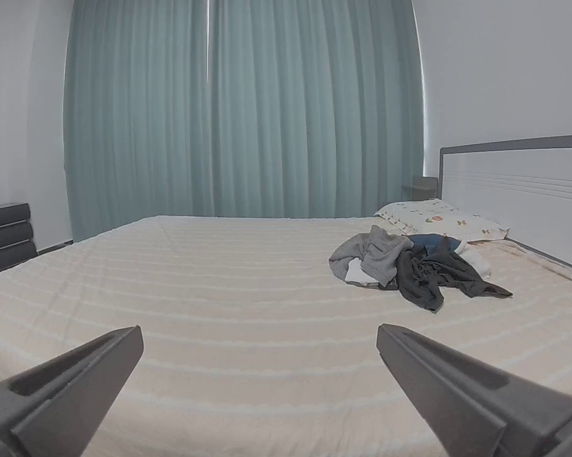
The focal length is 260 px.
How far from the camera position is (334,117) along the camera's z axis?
70.94 inches

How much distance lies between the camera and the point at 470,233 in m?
1.00

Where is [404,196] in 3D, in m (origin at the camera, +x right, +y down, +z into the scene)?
(0.947, -0.241, 1.957)

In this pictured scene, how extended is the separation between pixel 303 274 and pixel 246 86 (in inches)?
63.51

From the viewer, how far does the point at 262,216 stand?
2.00 metres

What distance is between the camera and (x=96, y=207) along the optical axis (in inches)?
81.78

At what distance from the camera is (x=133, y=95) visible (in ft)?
5.96

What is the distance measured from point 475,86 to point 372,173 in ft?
3.13

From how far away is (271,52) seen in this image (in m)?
1.70

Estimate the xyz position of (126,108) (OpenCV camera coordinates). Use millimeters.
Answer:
(-1398, -1059, 1843)

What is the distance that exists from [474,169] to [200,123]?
6.214ft

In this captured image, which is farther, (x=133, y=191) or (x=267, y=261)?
(x=133, y=191)

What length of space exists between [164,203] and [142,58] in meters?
1.33

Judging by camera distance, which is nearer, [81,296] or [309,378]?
[309,378]

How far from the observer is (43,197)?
5.854 ft

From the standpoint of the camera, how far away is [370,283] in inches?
27.65

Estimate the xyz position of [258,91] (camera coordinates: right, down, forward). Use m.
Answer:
(-0.194, -1.043, 1.777)

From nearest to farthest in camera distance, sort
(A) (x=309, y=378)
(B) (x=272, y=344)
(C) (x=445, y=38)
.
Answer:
1. (A) (x=309, y=378)
2. (B) (x=272, y=344)
3. (C) (x=445, y=38)

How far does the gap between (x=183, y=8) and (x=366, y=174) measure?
209.9 centimetres

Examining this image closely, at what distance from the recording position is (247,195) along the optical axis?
6.482 feet

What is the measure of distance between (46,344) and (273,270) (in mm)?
646

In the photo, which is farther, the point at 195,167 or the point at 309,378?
the point at 195,167

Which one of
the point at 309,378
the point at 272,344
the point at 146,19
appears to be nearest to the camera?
the point at 309,378
